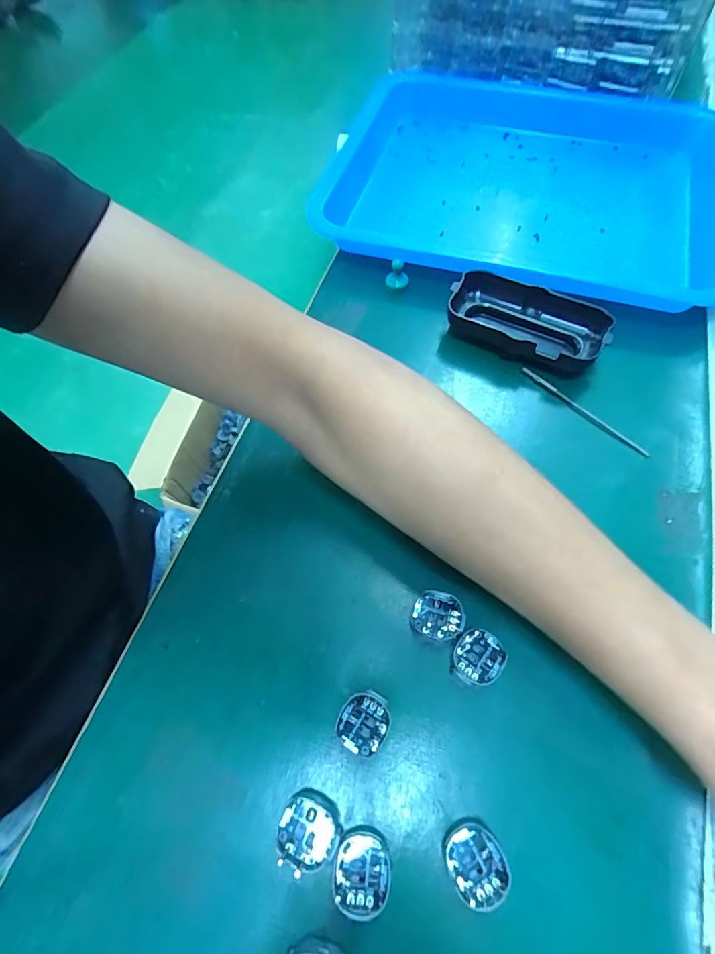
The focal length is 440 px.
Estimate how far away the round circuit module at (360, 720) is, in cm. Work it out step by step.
Edges: (365, 691), (364, 757)
Actual size ≈ 3.3 cm
Apparent size = √((365 - 364)² + (757 - 691)²) = 66 px
Distance = focal length · actual size / apparent size = 440 · 3.3 / 66 = 22.0 cm
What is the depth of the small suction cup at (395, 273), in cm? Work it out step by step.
Edges: (397, 260), (397, 291)
Actual size ≈ 2.5 cm
Apparent size = 291 - 260 = 31 px
Distance = focal length · actual size / apparent size = 440 · 2.5 / 31 = 35.5 cm
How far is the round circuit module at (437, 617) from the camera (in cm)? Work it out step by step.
Edges: (410, 617), (465, 617)
Actual size ≈ 3.0 cm
Apparent size = 465 - 410 = 55 px
Distance = focal length · actual size / apparent size = 440 · 3.0 / 55 = 24.0 cm
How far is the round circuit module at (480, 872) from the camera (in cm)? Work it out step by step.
Edges: (456, 824), (497, 907)
Actual size ≈ 4.1 cm
Apparent size = √((497 - 456)² + (907 - 824)²) = 93 px
Distance = focal length · actual size / apparent size = 440 · 4.1 / 93 = 19.4 cm
